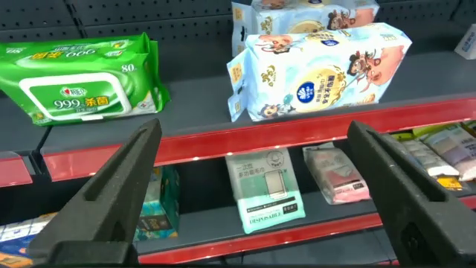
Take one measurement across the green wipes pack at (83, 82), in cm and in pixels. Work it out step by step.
Actual size ≈ 10.8 cm
Edge pixels: (81, 39), (86, 120)
Apparent size = √((86 − 81)² + (120 − 39)²) = 81 px
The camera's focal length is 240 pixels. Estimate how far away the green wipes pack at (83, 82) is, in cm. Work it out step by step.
Distance from the camera = focal length × actual size / apparent size = 240 × 10.8 / 81 = 32.0 cm
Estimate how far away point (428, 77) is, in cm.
40.7
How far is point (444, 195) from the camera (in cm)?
8.0
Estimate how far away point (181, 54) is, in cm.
49.3
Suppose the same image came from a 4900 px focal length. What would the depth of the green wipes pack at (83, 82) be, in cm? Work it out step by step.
Distance from the camera = focal length × actual size / apparent size = 4900 × 10.8 / 81 = 653.3 cm
